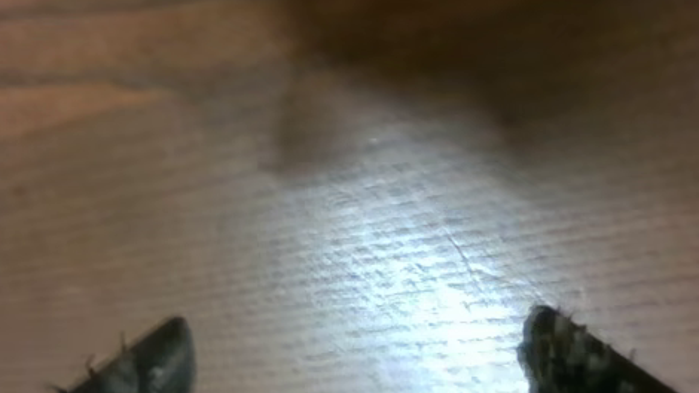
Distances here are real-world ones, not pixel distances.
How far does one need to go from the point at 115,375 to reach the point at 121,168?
0.083 metres

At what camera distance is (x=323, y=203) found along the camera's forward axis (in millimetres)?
132

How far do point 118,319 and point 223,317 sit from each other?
0.125 ft

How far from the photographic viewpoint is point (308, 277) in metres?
0.141

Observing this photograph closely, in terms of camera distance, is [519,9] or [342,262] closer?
[519,9]

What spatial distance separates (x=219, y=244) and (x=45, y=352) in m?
0.086

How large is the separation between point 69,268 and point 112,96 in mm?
62

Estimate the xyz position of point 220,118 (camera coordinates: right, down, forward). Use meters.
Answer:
(-0.034, -0.021, 0.129)

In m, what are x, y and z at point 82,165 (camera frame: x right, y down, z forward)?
(-0.079, -0.009, 0.142)

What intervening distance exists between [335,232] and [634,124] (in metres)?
0.079

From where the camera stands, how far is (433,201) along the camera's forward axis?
0.416 ft

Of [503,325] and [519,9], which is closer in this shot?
[519,9]

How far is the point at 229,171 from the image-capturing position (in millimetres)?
134

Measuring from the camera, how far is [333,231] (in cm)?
13.5

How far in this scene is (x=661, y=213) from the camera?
11.8 centimetres

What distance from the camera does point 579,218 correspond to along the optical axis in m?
0.122

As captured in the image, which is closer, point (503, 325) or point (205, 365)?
point (503, 325)

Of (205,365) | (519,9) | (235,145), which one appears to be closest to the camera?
(519,9)

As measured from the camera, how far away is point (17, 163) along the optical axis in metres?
0.145

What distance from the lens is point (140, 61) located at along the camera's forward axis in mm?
127

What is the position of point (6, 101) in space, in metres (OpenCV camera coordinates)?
(-0.099, -0.027, 0.138)

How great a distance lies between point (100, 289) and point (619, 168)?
6.15 inches

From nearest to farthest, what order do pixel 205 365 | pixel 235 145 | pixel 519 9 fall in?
1. pixel 519 9
2. pixel 235 145
3. pixel 205 365
